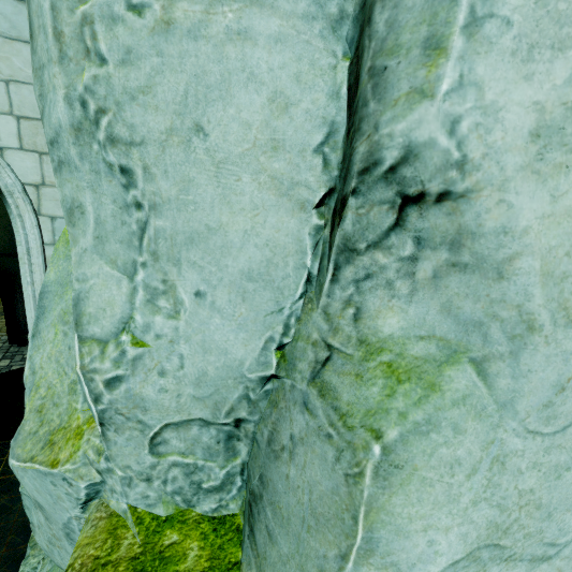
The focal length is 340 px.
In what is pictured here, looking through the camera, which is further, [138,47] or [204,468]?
[204,468]

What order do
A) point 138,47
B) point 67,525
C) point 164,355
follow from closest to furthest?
point 138,47
point 164,355
point 67,525

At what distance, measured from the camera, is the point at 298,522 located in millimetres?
913

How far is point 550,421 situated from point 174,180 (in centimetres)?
114

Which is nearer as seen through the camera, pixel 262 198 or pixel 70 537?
pixel 262 198

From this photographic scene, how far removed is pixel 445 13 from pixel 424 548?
1152 mm

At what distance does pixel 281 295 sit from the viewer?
102 centimetres

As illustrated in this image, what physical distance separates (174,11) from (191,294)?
0.73 metres

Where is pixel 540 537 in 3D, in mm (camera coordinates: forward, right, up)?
(827, 660, -651)

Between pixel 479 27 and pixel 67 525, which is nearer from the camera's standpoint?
pixel 479 27

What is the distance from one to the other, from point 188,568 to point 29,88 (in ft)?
18.5

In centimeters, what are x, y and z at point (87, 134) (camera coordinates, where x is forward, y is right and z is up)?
(100, -54, 42)

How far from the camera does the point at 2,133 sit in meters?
4.62

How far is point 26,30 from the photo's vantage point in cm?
444

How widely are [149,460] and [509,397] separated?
111 centimetres

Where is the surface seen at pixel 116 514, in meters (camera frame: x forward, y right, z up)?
(1.22, -0.59, -0.80)

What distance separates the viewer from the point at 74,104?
38.6 inches

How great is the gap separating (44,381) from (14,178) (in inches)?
175

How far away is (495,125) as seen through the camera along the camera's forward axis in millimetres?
684

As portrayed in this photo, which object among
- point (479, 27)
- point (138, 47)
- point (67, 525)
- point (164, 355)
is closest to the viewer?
point (479, 27)

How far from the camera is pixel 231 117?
96 cm

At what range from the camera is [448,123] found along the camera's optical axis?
26.8 inches

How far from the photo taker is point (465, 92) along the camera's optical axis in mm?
673
